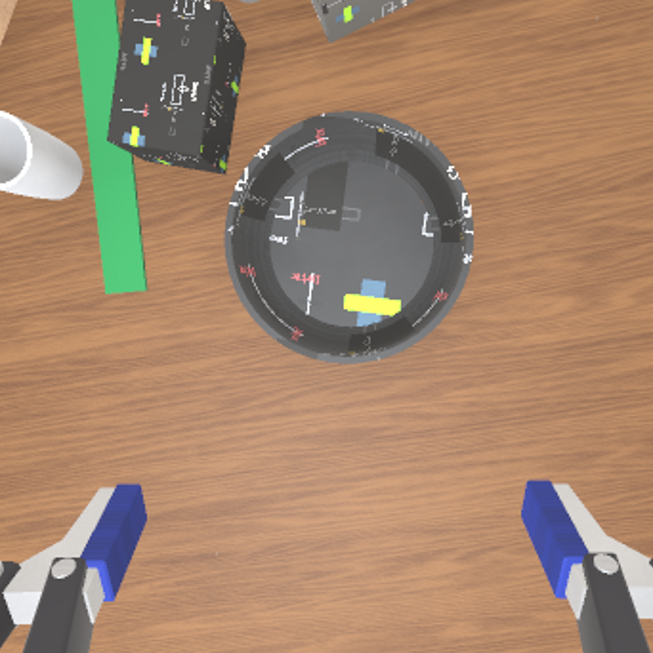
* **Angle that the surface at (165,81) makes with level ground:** 0 degrees
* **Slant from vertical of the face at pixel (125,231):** 90 degrees
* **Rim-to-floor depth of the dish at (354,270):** 44mm
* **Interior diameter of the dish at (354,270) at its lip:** 139mm
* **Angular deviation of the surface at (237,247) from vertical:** 12 degrees
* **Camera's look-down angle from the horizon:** 83 degrees
